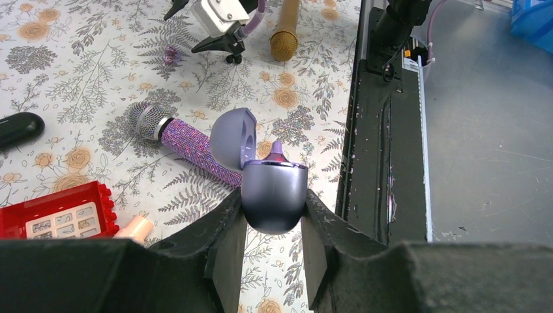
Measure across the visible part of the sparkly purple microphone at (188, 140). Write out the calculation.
Physical size ≈ 3.9 cm
Opposite edges: (180, 155), (195, 128)
Size in the image = √((195 - 180)² + (155 - 128)²) = 31 px
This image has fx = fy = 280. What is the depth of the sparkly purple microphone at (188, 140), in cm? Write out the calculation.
Depth = focal length · physical size / size in the image = 280 · 3.9 / 31 = 35.2 cm
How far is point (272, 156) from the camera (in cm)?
11.8
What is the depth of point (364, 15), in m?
0.612
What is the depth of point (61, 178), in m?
0.346
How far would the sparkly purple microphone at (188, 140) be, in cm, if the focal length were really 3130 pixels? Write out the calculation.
Depth = focal length · physical size / size in the image = 3130 · 3.9 / 31 = 393.8 cm
